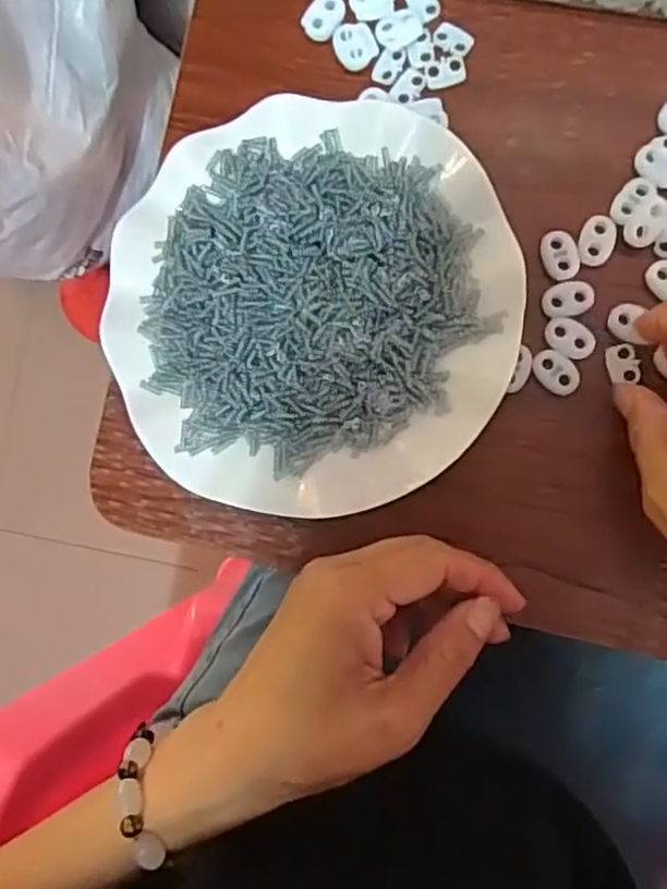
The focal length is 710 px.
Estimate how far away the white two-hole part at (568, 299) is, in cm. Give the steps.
Opposite edges: (541, 299), (594, 299)
Actual size ≈ 2.4 cm
Size in the image = 594 − 541 = 53 px
Depth = focal length × actual size ÷ size in the image = 710 × 2.4 ÷ 53 = 32.2 cm
